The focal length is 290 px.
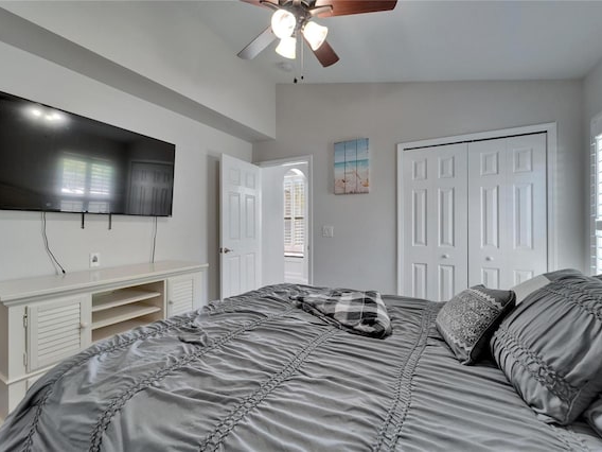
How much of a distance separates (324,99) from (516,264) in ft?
8.76

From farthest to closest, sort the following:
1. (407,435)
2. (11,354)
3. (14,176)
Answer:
(14,176)
(11,354)
(407,435)

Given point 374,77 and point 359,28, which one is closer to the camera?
point 359,28

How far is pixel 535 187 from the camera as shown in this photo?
2.58 meters

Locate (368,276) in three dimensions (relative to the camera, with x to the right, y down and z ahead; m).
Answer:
(0.76, 0.57, 3.33)

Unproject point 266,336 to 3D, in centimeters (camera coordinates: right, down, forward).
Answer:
(-14, 44, 117)

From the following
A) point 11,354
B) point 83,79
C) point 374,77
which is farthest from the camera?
point 374,77

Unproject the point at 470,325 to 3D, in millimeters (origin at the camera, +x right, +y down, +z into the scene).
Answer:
(611, 359, 1064)

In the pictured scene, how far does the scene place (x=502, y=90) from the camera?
271 centimetres

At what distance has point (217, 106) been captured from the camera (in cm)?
298

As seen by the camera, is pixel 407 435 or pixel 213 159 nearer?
pixel 407 435

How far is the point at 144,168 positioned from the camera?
2597mm

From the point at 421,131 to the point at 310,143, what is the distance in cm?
129

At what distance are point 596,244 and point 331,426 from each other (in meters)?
2.64

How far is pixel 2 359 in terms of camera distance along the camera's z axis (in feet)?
5.25

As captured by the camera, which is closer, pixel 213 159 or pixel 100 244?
pixel 100 244

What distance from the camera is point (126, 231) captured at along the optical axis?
2.57 metres

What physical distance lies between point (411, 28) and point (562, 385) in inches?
96.7

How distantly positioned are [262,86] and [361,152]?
1501mm

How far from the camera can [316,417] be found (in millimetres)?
697

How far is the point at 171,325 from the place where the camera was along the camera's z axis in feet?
4.26

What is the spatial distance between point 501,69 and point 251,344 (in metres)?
2.95

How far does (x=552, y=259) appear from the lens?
8.24 feet
